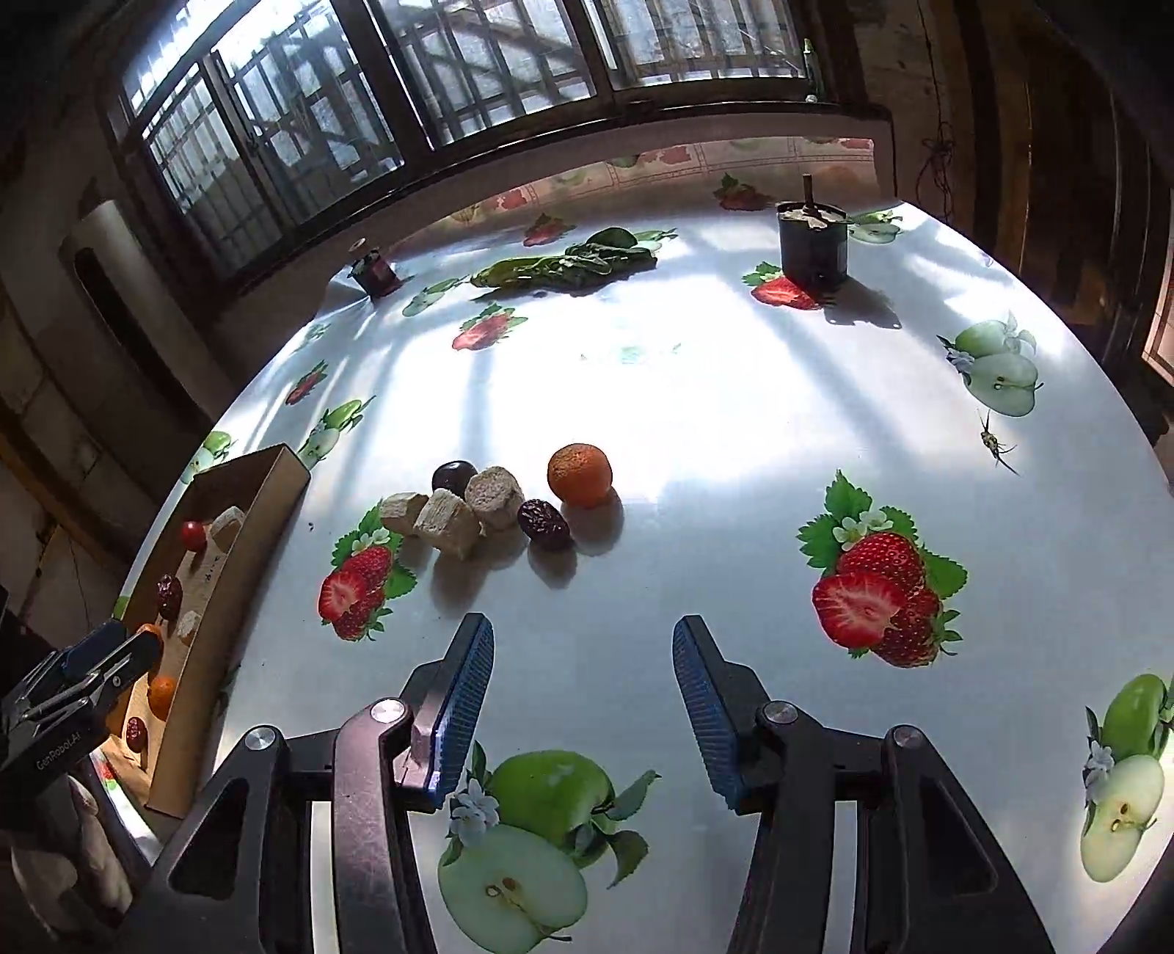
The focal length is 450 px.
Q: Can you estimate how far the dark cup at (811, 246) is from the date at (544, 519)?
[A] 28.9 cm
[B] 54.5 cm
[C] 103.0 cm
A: A
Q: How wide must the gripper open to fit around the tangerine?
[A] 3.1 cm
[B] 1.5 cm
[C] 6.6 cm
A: A
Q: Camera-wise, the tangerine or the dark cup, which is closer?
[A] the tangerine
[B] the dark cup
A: A
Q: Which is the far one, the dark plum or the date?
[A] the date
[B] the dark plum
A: B
